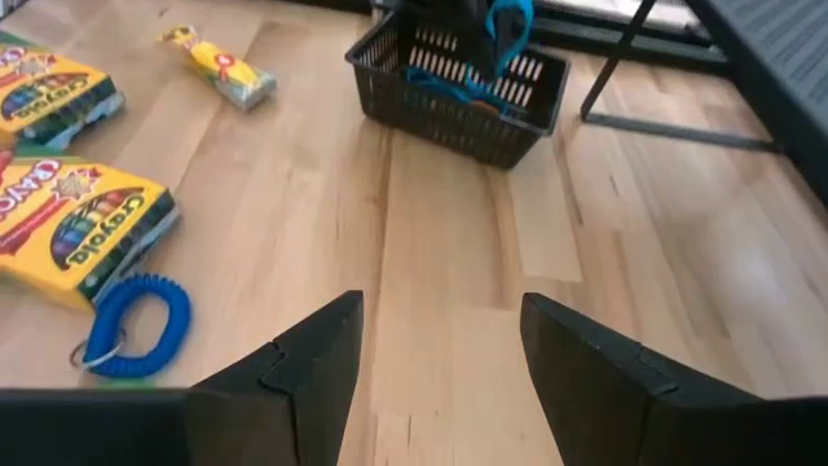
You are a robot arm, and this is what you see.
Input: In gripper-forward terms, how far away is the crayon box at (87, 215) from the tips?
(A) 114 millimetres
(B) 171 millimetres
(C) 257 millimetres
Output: (A) 114 millimetres
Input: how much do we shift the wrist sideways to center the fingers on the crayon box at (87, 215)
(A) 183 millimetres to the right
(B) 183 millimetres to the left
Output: (B) 183 millimetres to the left
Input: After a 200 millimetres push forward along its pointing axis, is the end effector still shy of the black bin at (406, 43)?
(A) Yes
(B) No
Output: (A) Yes
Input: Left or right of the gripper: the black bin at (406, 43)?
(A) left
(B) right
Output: (A) left
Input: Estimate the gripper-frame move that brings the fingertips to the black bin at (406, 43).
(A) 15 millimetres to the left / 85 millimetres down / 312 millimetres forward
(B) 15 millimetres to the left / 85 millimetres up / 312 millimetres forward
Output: (B) 15 millimetres to the left / 85 millimetres up / 312 millimetres forward
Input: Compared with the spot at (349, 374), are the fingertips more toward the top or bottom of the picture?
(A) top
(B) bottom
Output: (A) top
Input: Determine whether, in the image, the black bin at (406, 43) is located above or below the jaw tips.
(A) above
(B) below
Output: (A) above
